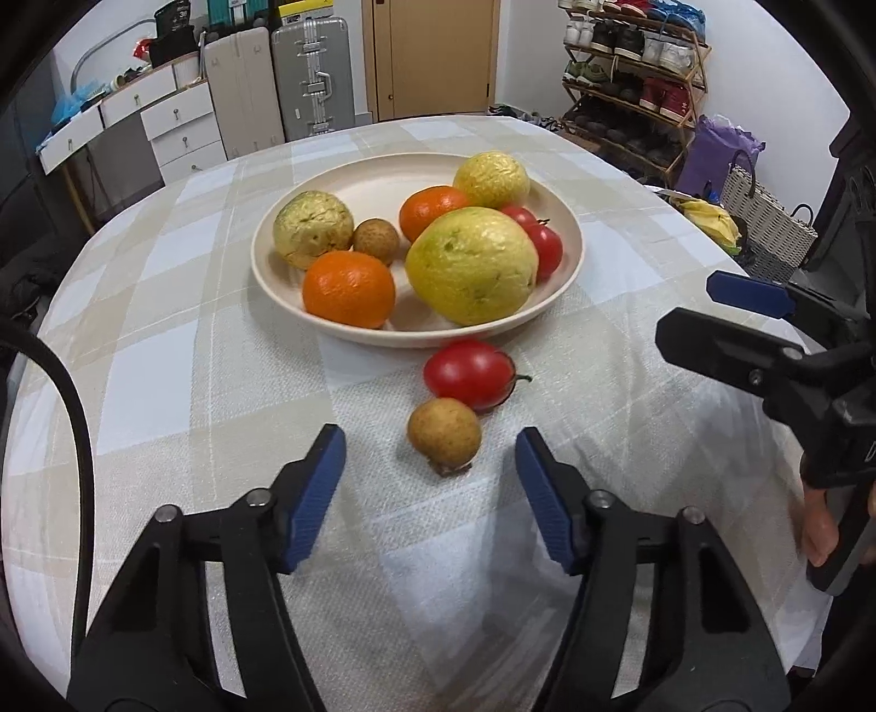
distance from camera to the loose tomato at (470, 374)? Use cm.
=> 14.6 cm
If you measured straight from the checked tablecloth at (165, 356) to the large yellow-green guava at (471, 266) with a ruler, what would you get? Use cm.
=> 20.8 cm
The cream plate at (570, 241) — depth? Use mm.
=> 215 mm
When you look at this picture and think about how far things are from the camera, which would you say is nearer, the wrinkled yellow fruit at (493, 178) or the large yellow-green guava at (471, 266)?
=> the large yellow-green guava
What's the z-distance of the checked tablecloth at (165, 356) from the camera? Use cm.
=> 17.9 cm
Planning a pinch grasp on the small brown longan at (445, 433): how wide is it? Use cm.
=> 3.1 cm
